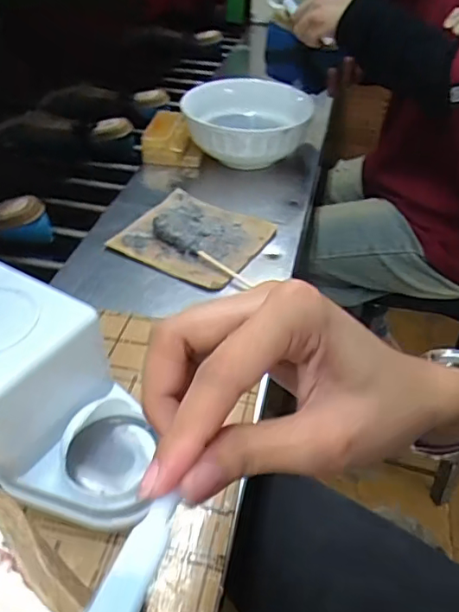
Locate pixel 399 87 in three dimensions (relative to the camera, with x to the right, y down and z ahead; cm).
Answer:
(24.7, -31.7, 76.6)

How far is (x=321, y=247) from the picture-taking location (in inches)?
32.88

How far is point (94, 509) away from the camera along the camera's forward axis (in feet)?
1.087

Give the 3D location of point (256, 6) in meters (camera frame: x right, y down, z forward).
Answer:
(0.064, -0.715, 1.268)

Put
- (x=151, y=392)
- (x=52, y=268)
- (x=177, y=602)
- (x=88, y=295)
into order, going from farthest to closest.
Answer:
(x=52, y=268), (x=88, y=295), (x=177, y=602), (x=151, y=392)

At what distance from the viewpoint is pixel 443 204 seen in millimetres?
734

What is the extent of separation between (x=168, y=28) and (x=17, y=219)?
0.793 m

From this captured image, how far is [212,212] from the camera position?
2.115 ft

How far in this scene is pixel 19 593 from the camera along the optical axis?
16.4cm

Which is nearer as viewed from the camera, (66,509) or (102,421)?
(66,509)

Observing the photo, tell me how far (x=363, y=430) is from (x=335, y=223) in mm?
672

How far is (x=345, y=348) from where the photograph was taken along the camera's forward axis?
20.3 cm

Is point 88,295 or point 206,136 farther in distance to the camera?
point 206,136

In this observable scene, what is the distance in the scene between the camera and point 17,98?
1579 millimetres

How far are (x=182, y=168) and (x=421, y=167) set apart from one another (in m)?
0.331

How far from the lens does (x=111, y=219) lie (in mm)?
641

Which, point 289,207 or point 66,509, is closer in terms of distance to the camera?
point 66,509

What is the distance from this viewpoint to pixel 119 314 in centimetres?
50.3

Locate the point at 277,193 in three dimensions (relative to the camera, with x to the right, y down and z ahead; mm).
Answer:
(64, -148, 700)

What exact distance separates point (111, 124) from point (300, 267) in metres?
0.372

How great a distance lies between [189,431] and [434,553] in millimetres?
413

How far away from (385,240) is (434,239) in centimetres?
7.1

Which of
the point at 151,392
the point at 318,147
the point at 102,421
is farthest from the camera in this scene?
the point at 318,147
